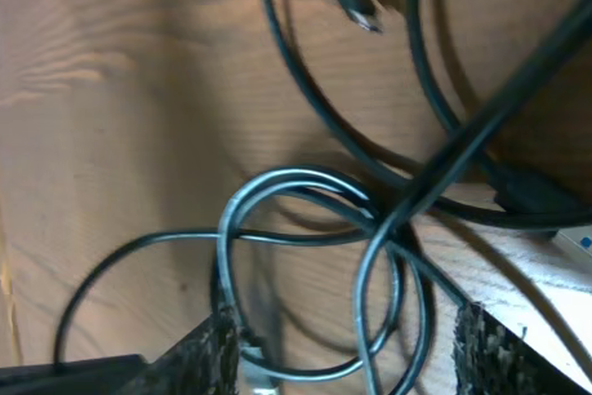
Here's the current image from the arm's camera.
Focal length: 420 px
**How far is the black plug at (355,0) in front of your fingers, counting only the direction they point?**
0.087 metres

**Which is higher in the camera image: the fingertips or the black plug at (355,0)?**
the black plug at (355,0)

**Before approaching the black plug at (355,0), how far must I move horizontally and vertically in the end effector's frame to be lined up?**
0.005 metres to the right / 0.072 metres up

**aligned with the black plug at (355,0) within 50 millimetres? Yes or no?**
no

